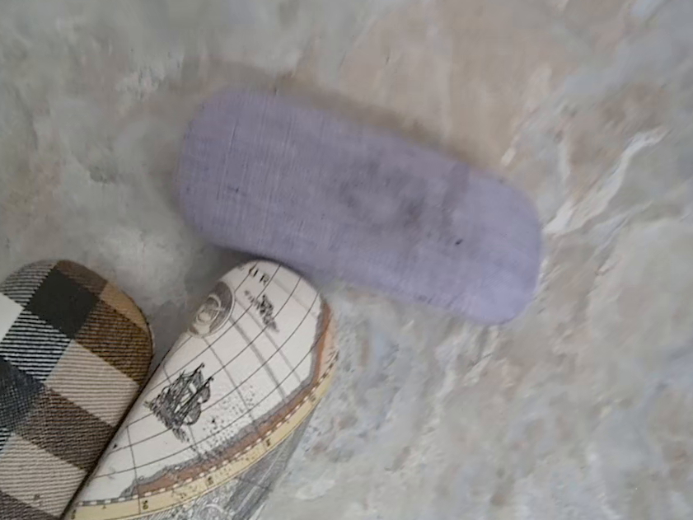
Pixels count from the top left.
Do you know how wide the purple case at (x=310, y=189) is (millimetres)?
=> Measured across, the purple case at (x=310, y=189) comes to 62 mm.
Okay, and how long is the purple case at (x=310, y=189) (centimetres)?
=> The real-world length of the purple case at (x=310, y=189) comes to approximately 15.9 cm.
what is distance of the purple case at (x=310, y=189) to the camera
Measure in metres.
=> The estimated depth of the purple case at (x=310, y=189) from the camera is 0.218 m.
